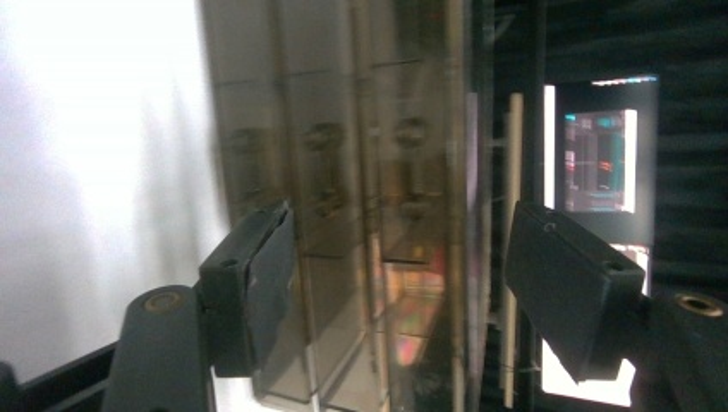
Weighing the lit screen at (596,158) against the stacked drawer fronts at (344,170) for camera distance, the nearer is the stacked drawer fronts.
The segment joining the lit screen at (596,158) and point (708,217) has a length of 71 cm.
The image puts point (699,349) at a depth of 5 cm.
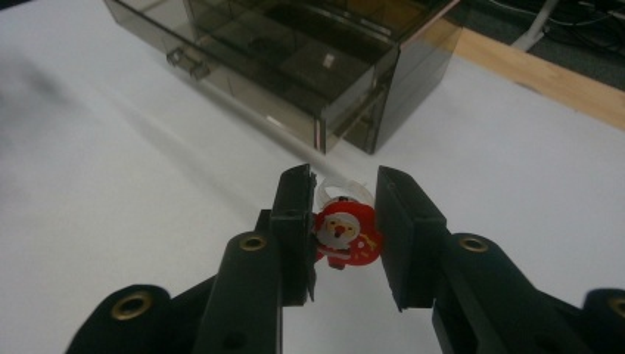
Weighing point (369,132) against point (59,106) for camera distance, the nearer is point (369,132).
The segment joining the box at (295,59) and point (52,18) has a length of 36 cm.
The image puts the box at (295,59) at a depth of 26 cm.
